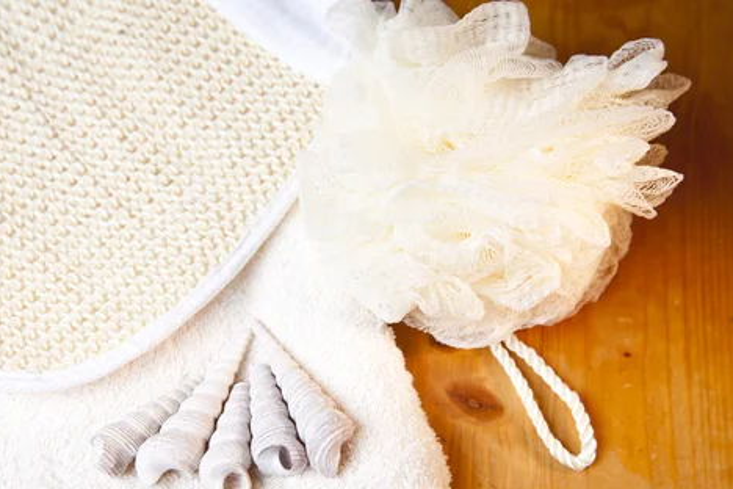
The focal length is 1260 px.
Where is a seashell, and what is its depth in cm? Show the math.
Position in the image: (309, 408)
Edges: (257, 320), (337, 474)
Size in pixels = sqrt((337 - 257)^2 + (474 - 320)^2) = 174 px
True size ≈ 6.2 cm
Depth = focal length * true size / size in pixels = 1260 * 6.2 / 174 = 44.9 cm
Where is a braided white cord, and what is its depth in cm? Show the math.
Position in the image: (536, 409)
Edges: (505, 340), (589, 464)
Size in pixels = sqrt((589 - 505)^2 + (464 - 340)^2) = 150 px
True size ≈ 5.7 cm
Depth = focal length * true size / size in pixels = 1260 * 5.7 / 150 = 47.9 cm
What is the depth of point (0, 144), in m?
0.49
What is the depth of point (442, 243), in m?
0.43
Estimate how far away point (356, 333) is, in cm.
47.9
